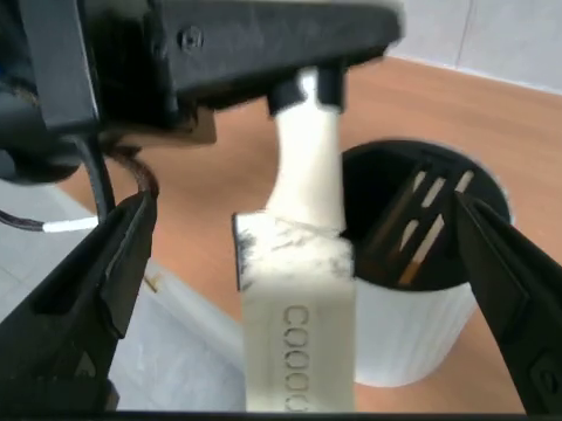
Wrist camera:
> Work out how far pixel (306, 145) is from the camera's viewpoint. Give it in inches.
5.9 in
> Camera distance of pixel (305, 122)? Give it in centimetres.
15.0 cm
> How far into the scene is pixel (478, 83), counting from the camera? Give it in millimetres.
702 mm
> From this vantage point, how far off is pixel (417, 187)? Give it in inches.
12.2 in
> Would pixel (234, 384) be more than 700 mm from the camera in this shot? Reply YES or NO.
YES
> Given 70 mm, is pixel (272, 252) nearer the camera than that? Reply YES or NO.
NO
